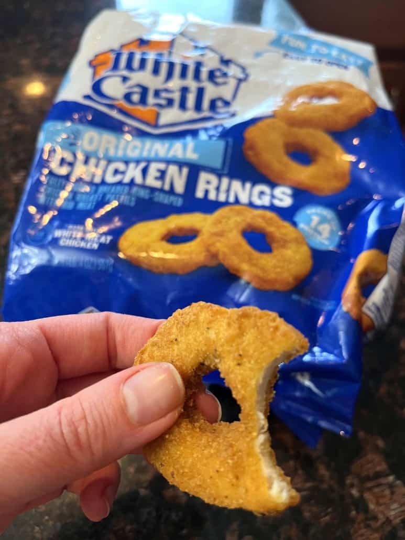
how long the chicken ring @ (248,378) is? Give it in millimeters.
Roughly 63 mm at its longest.
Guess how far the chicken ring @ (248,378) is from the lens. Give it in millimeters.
About 231 mm from the camera.
